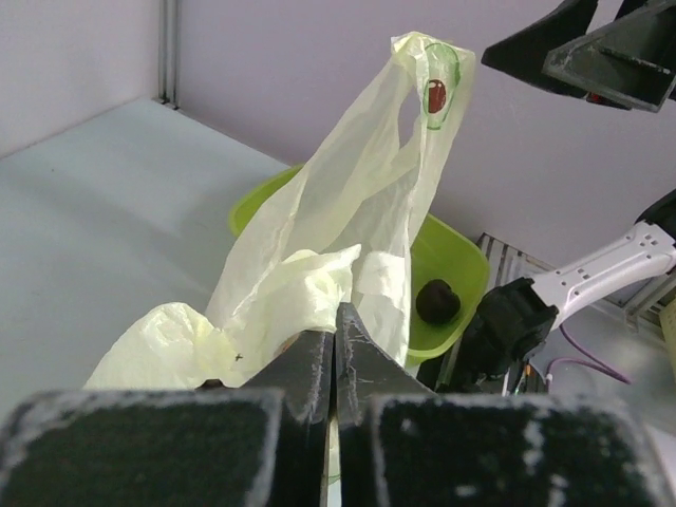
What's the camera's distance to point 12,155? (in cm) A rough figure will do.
71 centimeters
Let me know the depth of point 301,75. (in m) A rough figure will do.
0.85 meters
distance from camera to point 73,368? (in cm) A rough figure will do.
50 centimeters
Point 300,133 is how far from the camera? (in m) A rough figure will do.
0.92 meters
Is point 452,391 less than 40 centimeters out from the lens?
No
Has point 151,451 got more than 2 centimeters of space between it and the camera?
Yes
